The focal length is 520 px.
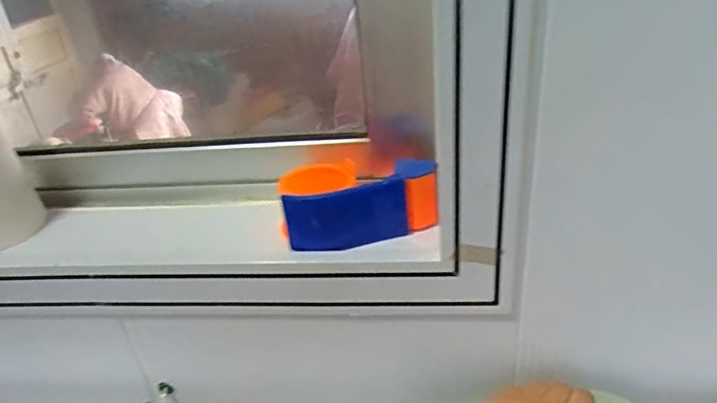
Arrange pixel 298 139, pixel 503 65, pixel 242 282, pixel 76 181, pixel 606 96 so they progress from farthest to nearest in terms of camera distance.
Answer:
pixel 76 181 > pixel 298 139 > pixel 242 282 > pixel 606 96 > pixel 503 65

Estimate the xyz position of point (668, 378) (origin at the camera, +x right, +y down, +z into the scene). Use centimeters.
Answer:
(30.5, 17.4, 51.0)

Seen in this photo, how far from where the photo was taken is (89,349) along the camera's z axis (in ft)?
1.892

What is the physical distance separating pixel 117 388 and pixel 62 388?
0.211 ft

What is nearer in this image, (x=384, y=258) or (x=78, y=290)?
(x=384, y=258)

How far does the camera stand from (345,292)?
18.97 inches

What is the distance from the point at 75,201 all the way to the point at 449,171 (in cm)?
45.0

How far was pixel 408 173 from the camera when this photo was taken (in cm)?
47.1

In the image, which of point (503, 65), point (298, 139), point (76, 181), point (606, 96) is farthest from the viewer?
point (76, 181)

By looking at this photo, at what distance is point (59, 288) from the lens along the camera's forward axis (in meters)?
0.519

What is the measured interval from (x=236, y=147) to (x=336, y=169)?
0.120m

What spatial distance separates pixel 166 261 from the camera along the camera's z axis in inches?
19.20

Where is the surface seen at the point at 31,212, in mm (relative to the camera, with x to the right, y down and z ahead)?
(-367, 13, 582)

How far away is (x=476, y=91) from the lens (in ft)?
1.215

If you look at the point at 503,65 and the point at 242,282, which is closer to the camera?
the point at 503,65

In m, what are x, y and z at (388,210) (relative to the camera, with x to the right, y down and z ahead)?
(0.027, 0.008, 0.480)

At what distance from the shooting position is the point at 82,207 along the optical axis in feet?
1.957

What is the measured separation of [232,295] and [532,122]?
1.025ft

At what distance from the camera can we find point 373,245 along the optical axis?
49.0 cm

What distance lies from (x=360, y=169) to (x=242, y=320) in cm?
19.7

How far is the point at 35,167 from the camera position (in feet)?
1.983

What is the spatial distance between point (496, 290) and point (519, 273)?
25 millimetres
